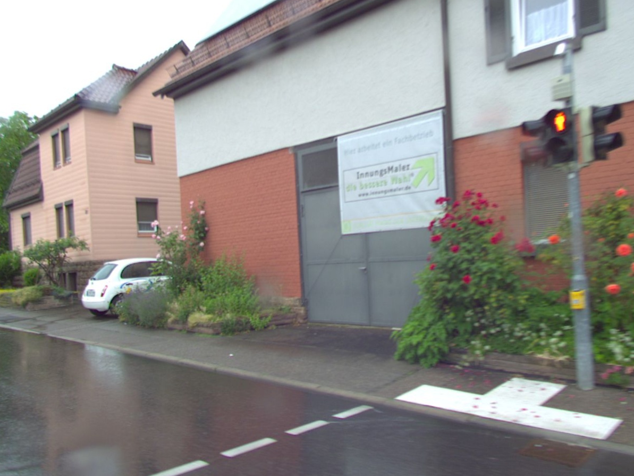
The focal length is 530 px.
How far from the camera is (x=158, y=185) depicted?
20996 millimetres

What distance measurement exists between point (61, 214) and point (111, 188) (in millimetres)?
2552

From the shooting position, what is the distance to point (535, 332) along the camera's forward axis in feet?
21.9

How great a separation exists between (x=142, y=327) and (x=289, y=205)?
4.40 metres

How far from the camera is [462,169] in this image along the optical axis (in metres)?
8.89

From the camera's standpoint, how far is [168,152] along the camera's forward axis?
21465mm

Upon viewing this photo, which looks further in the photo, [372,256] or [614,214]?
[372,256]

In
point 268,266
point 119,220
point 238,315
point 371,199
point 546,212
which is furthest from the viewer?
point 119,220

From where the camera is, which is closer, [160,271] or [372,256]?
[372,256]

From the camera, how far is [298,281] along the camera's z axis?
11.6m

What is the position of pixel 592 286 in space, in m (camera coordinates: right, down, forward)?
(3.40, 0.58, 6.48)

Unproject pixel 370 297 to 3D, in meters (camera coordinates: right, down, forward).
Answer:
(1.03, 1.12, 10.21)

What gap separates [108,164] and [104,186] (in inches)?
32.1

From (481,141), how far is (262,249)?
5.77 m

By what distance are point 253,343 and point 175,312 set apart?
8.55 ft

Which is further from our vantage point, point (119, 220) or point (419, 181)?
point (119, 220)

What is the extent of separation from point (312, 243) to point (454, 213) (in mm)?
4401

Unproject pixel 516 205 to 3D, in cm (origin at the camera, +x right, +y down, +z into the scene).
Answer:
(312, -50, 828)

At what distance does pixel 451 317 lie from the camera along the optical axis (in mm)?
7127

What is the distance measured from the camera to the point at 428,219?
9.30 metres

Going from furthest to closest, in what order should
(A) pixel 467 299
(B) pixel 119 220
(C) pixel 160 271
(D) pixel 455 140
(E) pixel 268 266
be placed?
(B) pixel 119 220
(C) pixel 160 271
(E) pixel 268 266
(D) pixel 455 140
(A) pixel 467 299

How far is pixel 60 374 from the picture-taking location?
20.1 m

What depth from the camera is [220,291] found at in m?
11.9
